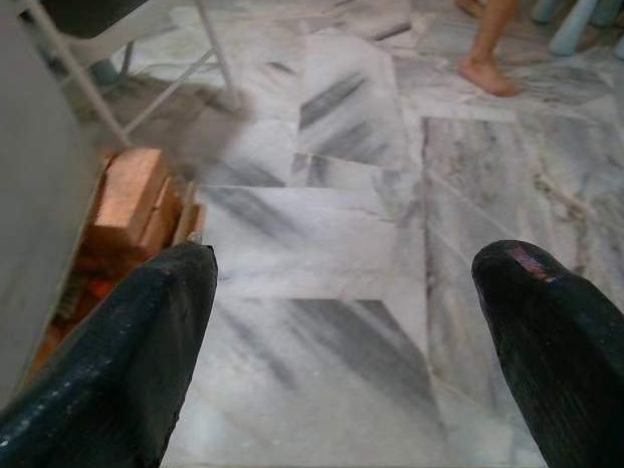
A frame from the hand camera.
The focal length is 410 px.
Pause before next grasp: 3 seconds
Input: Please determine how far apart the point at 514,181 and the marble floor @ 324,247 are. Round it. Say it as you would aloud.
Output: fifty-eight centimetres
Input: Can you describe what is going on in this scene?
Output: The camera looks down at a floor of white and grey marble slabs, with two dark gripper fingers reaching in from the bottom corners. Reddish-brown blocks sit along the left side near a pale panel, and a chair with thin metal legs stands behind them. Someone's bare foot and lower leg can be seen at the top right, near some light blue legs of furniture.
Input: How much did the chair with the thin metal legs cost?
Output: I can't tell the chair's price from a photo.
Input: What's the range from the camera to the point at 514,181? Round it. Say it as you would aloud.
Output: one hundred eleven centimetres
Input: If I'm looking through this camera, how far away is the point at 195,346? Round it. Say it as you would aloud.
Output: nine centimetres
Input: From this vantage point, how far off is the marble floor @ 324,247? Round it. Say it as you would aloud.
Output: ninety-six centimetres
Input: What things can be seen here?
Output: Marble floor, reddish-brown blocks, chair legs, bare foot, light blue furniture legs, black gripper fingers
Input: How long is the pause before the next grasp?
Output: 3 seconds
